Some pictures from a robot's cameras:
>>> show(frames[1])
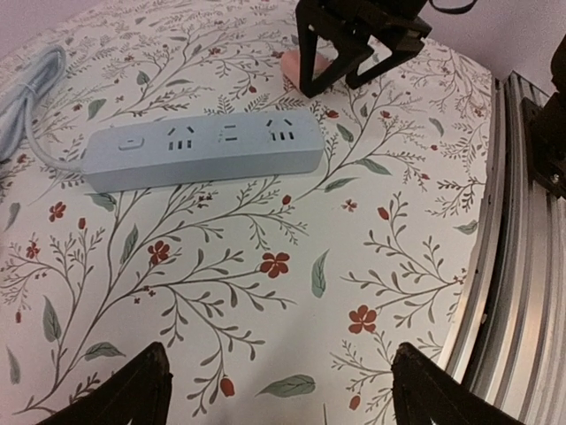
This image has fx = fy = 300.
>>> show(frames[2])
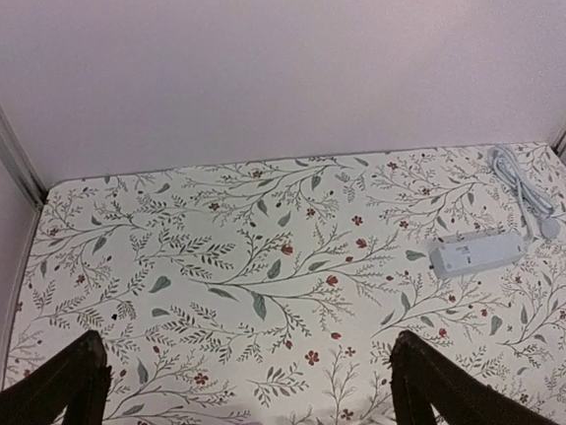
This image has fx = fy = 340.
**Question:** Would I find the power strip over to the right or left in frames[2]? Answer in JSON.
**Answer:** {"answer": "right"}

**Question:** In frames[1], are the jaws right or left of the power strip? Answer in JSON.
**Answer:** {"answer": "right"}

